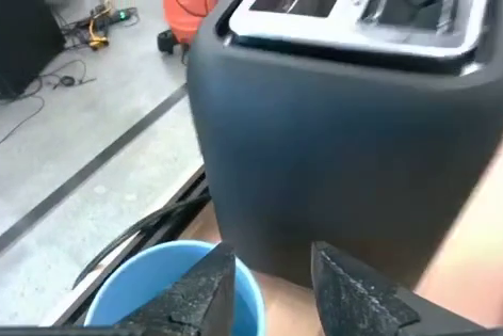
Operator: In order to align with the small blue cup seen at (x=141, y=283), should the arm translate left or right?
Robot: left
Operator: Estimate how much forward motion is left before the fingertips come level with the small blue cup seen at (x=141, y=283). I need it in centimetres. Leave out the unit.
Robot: 4.8
